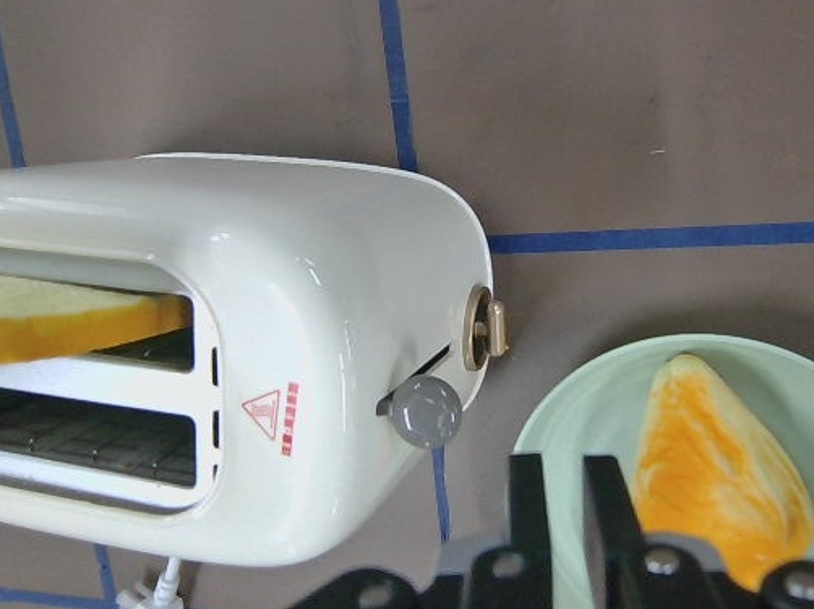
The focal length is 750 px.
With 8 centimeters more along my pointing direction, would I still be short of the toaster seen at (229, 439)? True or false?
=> True
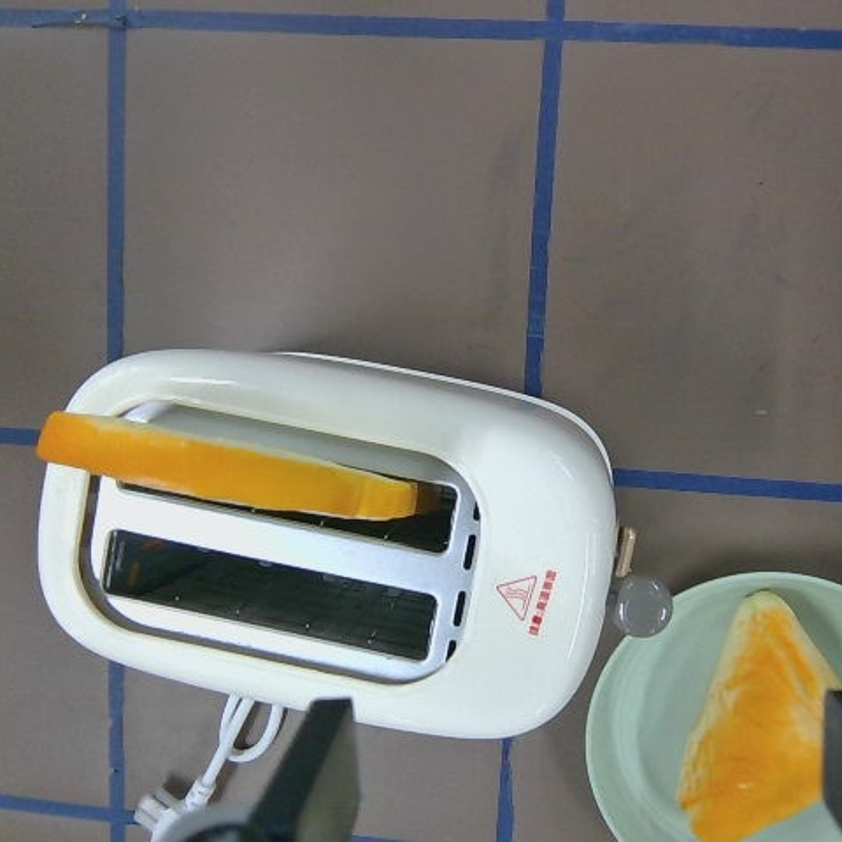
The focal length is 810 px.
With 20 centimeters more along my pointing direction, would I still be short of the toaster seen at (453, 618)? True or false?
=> False
